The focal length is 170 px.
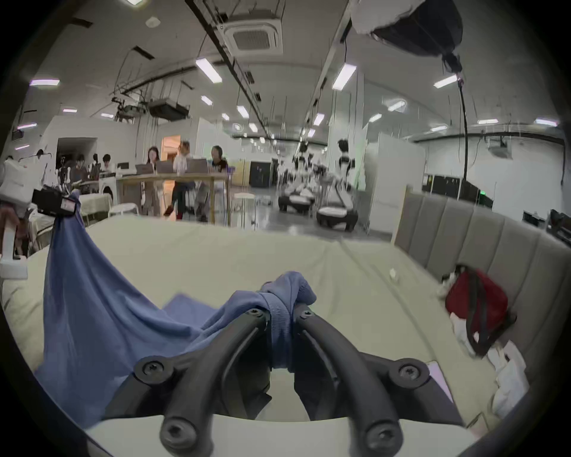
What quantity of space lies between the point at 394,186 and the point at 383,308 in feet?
9.249

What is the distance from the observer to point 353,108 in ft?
14.780

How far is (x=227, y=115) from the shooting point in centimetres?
694.9

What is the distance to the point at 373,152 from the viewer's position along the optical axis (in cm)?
268.0

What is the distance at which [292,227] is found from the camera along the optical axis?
268.7cm

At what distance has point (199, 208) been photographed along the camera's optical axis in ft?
7.676

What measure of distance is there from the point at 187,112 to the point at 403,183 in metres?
7.739

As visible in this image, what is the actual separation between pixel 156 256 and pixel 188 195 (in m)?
2.241

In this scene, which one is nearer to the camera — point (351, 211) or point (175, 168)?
point (175, 168)

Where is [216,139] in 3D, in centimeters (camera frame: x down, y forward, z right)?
(-424.9, 690.2, -329.9)

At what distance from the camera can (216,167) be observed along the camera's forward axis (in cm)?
235.3

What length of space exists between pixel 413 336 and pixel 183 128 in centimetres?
800.0

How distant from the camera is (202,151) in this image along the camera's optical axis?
609.7cm

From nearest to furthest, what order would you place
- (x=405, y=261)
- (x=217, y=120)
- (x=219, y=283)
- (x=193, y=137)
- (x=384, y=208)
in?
(x=219, y=283) → (x=405, y=261) → (x=384, y=208) → (x=193, y=137) → (x=217, y=120)

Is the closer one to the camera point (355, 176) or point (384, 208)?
point (384, 208)

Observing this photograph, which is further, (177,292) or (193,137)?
(193,137)

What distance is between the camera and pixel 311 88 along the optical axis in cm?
536.1

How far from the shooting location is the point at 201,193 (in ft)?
7.354

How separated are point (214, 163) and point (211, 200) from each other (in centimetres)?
99.8

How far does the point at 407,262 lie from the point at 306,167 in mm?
3021

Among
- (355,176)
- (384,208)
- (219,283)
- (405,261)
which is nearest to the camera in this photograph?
(219,283)

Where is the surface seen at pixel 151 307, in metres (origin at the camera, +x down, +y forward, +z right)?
(0.185, 0.289, -0.317)

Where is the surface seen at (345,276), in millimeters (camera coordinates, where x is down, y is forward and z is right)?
(167, 554, 210)
